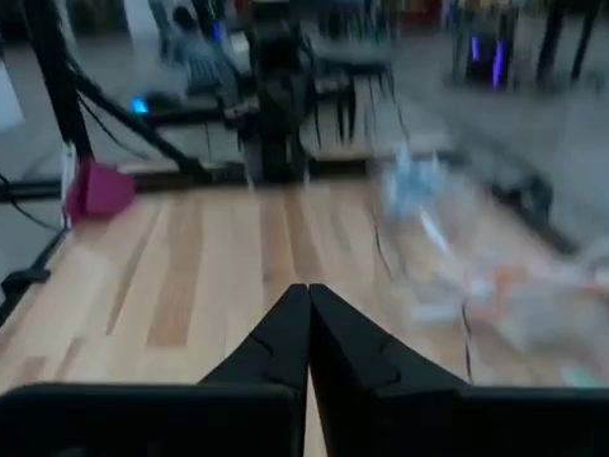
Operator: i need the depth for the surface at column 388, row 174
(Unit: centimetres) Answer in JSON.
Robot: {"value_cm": 74.4}
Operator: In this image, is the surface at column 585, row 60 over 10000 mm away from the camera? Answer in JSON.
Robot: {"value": false}
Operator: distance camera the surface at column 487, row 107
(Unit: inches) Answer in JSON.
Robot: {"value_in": 164.4}
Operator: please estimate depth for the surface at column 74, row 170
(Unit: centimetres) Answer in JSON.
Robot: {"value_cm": 67.7}
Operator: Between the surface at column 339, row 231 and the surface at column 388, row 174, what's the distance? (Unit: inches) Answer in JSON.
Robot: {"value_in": 6.4}
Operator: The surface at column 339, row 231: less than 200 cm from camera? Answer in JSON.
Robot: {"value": true}
